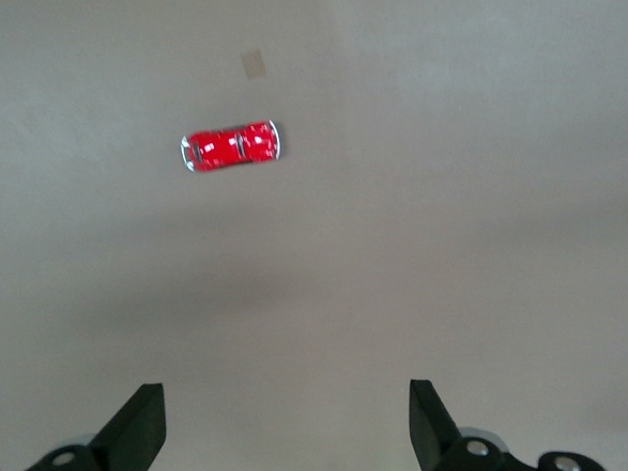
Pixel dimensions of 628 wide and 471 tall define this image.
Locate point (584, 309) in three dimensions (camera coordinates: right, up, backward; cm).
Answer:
(36.2, -9.9, -54.9)

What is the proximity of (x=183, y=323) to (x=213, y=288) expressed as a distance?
0.222ft

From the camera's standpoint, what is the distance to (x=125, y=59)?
48.1 cm

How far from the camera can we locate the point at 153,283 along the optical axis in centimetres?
55.4

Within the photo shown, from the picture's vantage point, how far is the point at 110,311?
56.6cm

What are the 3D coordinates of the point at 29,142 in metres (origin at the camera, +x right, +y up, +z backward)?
(-0.352, 0.115, -0.508)

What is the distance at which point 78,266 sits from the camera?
1.803ft

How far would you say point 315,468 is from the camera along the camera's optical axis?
2.060 feet

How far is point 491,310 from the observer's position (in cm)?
55.3

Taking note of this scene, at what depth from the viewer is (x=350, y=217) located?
1.721 feet

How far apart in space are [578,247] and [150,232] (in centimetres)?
55.2

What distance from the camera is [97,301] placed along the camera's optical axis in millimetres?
563

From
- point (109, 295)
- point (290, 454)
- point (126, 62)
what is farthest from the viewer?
point (290, 454)

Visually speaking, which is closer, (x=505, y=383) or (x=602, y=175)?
(x=602, y=175)

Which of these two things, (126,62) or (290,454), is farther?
(290,454)

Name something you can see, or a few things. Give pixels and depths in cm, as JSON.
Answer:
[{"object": "red beetle toy", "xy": [231, 146], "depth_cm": 48.4}]

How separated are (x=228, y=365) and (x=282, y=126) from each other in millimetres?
337

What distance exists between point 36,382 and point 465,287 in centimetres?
62.1
